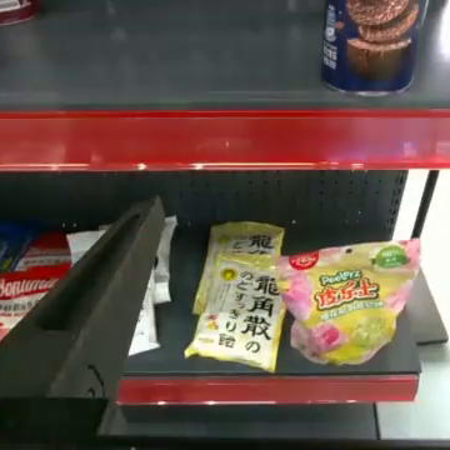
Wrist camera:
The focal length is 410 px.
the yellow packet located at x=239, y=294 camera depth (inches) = 25.7
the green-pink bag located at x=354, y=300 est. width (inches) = 6.2
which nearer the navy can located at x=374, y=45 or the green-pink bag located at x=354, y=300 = navy can
